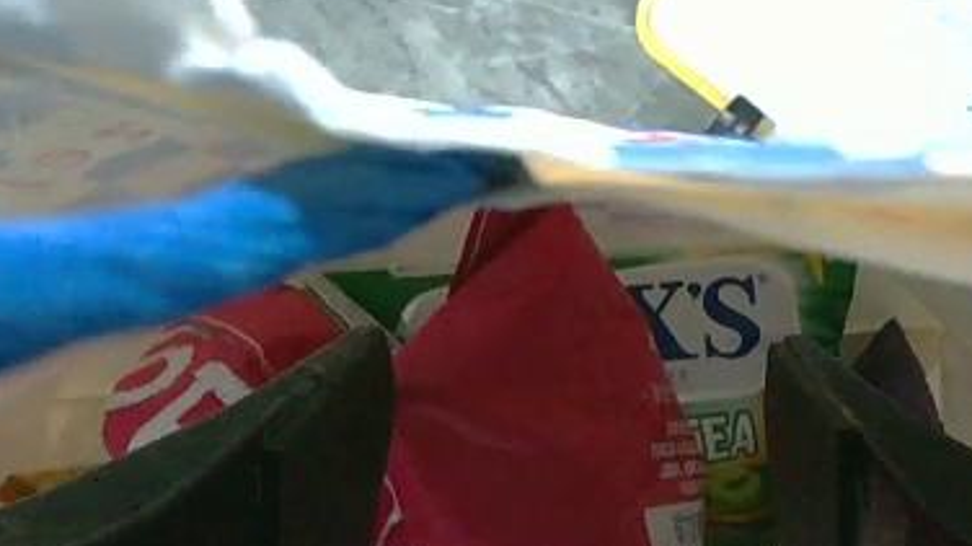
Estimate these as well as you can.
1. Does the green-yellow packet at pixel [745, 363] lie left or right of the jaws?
Right, I think.
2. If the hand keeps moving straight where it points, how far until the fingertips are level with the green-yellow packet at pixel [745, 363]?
About 4.9 cm, forward only.
